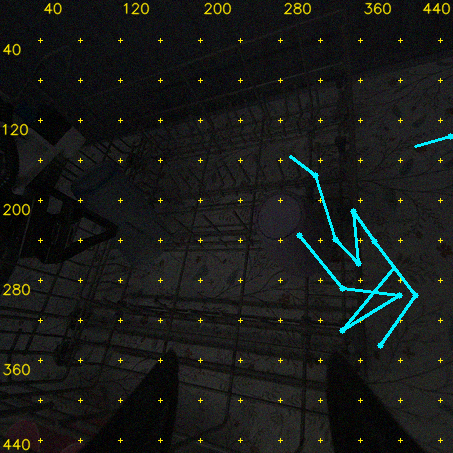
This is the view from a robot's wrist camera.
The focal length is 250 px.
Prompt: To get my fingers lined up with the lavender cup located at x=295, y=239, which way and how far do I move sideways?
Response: 1.6 inches right

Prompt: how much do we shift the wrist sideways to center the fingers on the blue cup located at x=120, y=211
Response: 7.0 inches left

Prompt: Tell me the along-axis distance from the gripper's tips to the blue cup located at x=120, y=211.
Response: approximately 10.2 inches

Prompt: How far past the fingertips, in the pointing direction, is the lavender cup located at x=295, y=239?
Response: approximately 5.5 inches

